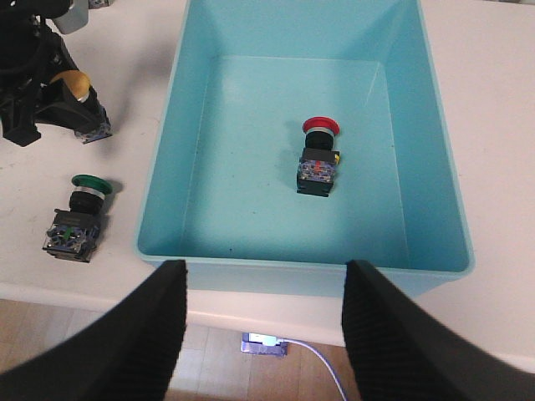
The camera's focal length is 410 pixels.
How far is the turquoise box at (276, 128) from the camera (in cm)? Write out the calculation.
Real size ≈ 23.1 cm
Endpoints: (163, 123), (446, 137)
Size in the image = √((446 − 163)² + (137 − 123)²) = 283 px
Distance = focal length × real size / size in the image = 410 × 23.1 / 283 = 33.5 cm
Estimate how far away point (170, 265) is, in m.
0.107
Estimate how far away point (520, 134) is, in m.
0.464
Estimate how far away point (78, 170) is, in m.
0.434
